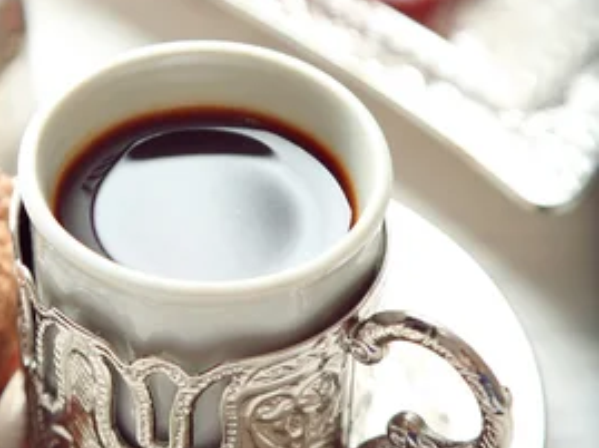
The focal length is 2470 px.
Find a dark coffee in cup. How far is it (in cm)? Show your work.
Location: (205, 195)
Endpoints: (56, 192), (352, 199)
Span in the image = sqrt((352 - 56)^2 + (199 - 192)^2) = 296 px
Actual span ≈ 4.6 cm
Depth = focal length * actual span / span in the image = 2470 * 4.6 / 296 = 38.4 cm
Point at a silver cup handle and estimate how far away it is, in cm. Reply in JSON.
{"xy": [413, 426], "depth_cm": 38.0}
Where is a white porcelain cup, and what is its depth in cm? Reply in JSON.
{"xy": [221, 355], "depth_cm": 36.1}
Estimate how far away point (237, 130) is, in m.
0.40
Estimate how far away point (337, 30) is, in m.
0.49
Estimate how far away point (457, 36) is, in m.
0.49
